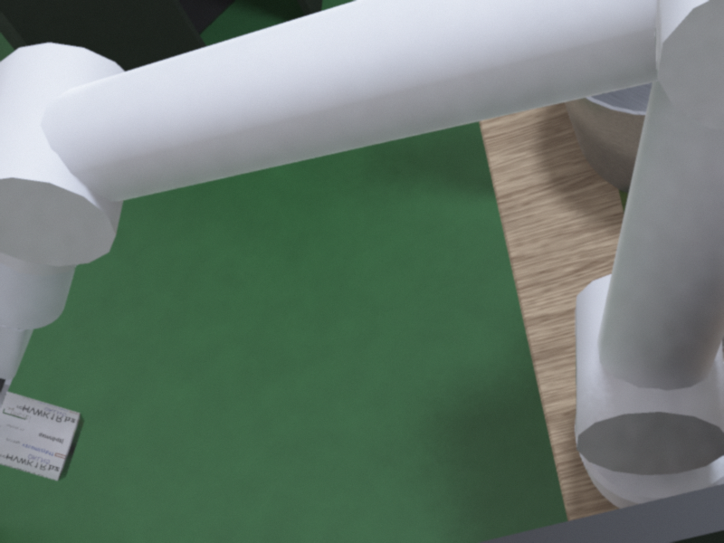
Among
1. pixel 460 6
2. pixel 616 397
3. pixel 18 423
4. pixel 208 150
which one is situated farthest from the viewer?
pixel 18 423

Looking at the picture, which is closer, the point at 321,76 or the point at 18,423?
the point at 321,76

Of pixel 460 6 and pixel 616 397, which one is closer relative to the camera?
pixel 460 6

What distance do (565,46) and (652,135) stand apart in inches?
3.21

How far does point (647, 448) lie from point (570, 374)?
0.162 metres

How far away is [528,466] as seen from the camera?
6.024 ft

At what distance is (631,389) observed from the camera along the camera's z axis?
0.775m

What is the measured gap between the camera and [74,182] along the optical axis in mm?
739

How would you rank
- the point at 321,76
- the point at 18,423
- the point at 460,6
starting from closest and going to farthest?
the point at 460,6, the point at 321,76, the point at 18,423

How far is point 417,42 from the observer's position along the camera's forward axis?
58.9 centimetres

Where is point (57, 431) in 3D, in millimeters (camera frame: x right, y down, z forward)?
(-226, 119, 961)

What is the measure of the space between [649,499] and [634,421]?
10.5 centimetres

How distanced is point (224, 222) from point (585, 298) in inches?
58.34

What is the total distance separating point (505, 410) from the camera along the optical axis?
6.216 feet

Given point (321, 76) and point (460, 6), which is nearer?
point (460, 6)

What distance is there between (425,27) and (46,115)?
10.55 inches

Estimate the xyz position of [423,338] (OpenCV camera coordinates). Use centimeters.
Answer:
(9.6, 10.3, 200.6)

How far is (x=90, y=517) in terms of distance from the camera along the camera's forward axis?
79.75 inches

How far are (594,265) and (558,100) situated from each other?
0.440m

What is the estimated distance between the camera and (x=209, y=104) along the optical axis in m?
0.667

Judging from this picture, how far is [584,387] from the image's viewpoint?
2.646ft

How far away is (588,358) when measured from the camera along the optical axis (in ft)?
2.660

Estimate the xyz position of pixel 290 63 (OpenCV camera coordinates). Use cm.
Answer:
(-3.5, -10.2, 63.6)
